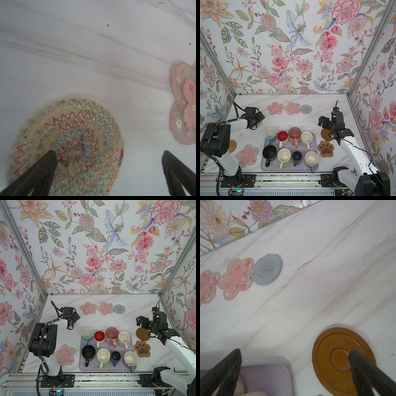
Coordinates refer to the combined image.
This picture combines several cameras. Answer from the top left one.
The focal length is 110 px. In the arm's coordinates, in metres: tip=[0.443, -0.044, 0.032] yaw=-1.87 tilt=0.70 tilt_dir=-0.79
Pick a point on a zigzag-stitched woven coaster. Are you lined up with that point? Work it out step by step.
Zigzag-stitched woven coaster: pixel (72, 127)
Spot straight below the gripper: (99, 149)
Error right in the picture: about -0.028 m
Error up in the picture: about 0.023 m
Picture right, in the arm's axes = (cos(yaw), sin(yaw)) = (cos(-1.87), sin(-1.87)) = (-0.295, -0.956)
Picture up, in the arm's axes = (-sin(yaw), cos(yaw)) = (0.956, -0.295)
Move = error right * picture right + error up * picture up = -0.028 * (-0.295, -0.956) + 0.023 * (0.956, -0.295) = (0.030, 0.020) m
Target = tip + move = (0.443, -0.044) + (0.030, 0.020) = (0.473, -0.024) m
Distance to move = sqrt(0.030^2 + 0.020^2) = 0.036 m
Lined up (within 0.02 m)? 0.036 >= 0.02, so no
